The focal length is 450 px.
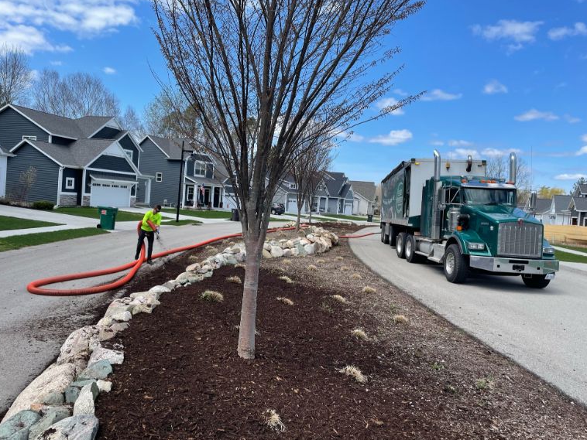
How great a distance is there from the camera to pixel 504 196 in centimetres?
1291

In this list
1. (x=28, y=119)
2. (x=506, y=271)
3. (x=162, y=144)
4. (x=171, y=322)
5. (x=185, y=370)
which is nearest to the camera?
(x=185, y=370)

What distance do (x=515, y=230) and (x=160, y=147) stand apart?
137 feet

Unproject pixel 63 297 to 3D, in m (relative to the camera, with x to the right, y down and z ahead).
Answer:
(-4.14, 1.39, 8.15)

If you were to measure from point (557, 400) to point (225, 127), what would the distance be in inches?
174

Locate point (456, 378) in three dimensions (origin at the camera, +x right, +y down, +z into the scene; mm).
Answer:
(1789, 1741, 5004)

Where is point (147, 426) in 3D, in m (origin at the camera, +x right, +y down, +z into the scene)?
(-1.00, 1.41, 3.11)

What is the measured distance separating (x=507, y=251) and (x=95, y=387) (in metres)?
10.3

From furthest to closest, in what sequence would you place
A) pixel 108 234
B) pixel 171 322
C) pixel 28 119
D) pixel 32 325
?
pixel 28 119, pixel 108 234, pixel 32 325, pixel 171 322

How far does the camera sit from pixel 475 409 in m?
4.25

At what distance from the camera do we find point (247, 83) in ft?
13.7

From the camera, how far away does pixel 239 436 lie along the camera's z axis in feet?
10.3

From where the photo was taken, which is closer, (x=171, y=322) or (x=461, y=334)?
(x=171, y=322)

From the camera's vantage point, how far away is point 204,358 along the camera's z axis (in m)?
4.29

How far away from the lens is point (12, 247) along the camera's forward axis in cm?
1323

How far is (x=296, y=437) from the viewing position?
3.21m

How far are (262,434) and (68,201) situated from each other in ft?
116

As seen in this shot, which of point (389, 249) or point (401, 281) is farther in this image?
point (389, 249)

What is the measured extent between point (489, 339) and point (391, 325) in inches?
60.2

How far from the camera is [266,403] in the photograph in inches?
141

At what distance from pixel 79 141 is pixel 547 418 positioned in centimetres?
3931

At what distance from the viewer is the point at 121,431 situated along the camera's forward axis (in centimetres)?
303
